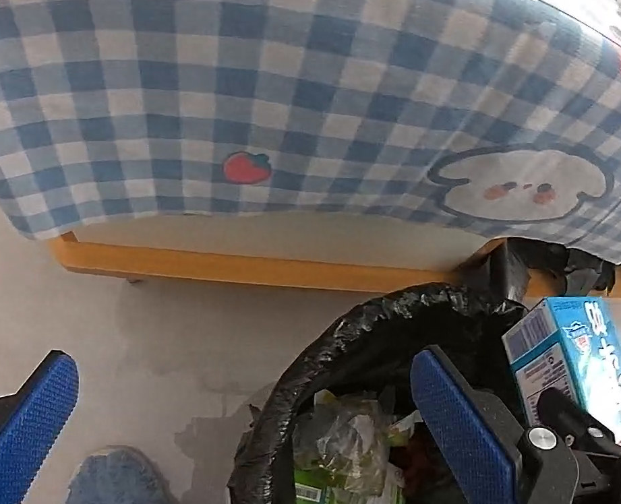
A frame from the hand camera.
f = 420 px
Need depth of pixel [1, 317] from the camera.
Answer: 43.8 cm.
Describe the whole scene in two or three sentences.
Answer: A gripper with blue pads is positioned over a bin lined with a black plastic bag, which has some crumpled clear plastic and other rubbish in it. A blue-and-white carton is at the right, by the rim of the bin. Above it hangs a checked cloth with a strawberry and a cartoon animal face on it, with a wooden bar below and a pale floor underneath.
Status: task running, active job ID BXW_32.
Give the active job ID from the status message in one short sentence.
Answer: The active job ID is BXW_32.
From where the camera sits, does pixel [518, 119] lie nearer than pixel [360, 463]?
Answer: Yes.
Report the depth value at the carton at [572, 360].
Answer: 16.6 cm.
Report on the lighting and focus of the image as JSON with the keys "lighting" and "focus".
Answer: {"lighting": "adequate indoor light, dark inside the bin", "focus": "slightly soft"}
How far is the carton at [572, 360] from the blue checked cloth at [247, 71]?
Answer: 19.1 cm.
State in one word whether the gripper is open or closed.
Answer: Open
